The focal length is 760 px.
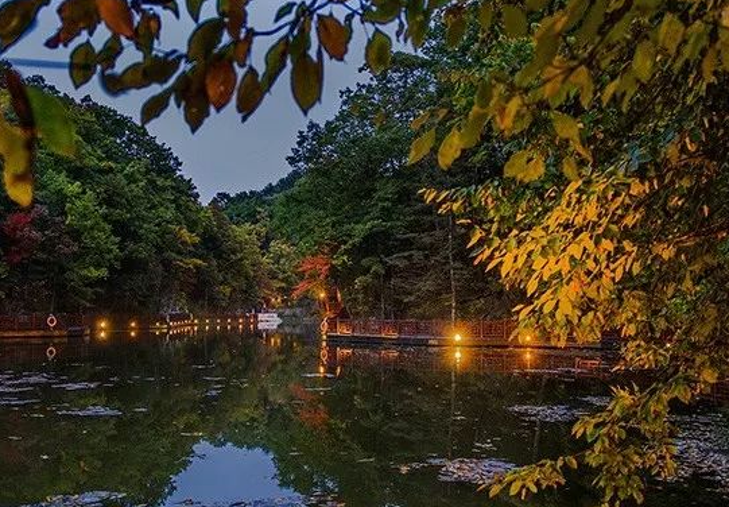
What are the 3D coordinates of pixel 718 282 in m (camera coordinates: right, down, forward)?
(1.81, 0.16, 4.10)

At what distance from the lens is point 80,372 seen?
2197 centimetres

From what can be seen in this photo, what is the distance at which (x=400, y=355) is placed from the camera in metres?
30.4

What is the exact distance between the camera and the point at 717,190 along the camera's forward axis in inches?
175

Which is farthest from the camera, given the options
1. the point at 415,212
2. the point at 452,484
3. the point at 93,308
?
the point at 93,308

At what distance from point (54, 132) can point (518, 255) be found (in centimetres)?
258

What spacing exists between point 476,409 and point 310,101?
14.8 metres

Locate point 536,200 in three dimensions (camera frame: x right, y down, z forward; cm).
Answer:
(89, -27, 410)

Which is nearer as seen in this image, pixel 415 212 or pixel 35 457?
pixel 35 457

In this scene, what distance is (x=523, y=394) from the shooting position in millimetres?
18212

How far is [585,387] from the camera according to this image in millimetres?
19619

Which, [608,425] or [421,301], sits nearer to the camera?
[608,425]

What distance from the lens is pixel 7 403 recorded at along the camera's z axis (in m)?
15.0

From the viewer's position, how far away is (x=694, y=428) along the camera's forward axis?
538 inches

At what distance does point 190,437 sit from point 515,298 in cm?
2427

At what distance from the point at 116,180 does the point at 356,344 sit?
21381 millimetres

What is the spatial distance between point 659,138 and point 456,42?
6.69ft

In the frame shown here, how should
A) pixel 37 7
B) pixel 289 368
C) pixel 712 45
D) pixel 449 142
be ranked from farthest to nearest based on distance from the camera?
pixel 289 368 > pixel 712 45 > pixel 449 142 > pixel 37 7

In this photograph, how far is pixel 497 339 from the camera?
3304 cm

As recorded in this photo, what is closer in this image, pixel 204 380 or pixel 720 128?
pixel 720 128

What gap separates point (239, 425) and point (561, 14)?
12835 millimetres

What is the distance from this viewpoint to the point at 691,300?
4894 millimetres

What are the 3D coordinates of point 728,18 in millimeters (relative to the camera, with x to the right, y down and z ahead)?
(851, -551, 1907)
